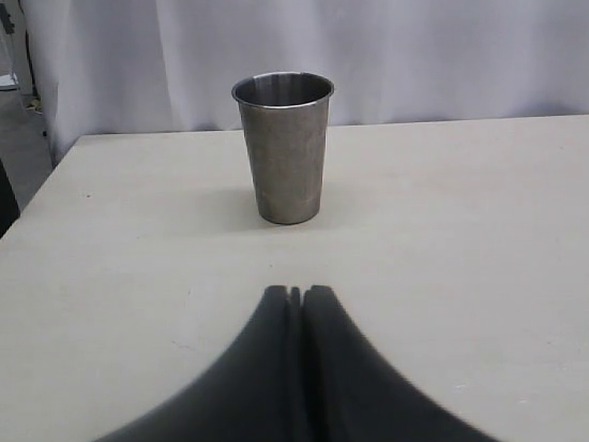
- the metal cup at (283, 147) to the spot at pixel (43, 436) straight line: 26.7 cm.
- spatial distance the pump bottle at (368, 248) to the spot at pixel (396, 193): Not in the image.
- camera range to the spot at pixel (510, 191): 52.4 cm.
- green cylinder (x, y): No green cylinder visible.
